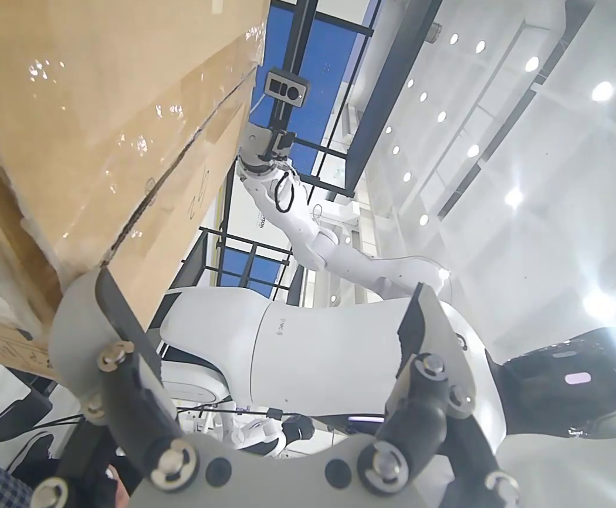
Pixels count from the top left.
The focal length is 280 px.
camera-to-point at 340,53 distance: 2.6 m
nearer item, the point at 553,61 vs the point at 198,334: the point at 198,334
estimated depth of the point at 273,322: 0.5 m
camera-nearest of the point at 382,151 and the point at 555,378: the point at 555,378
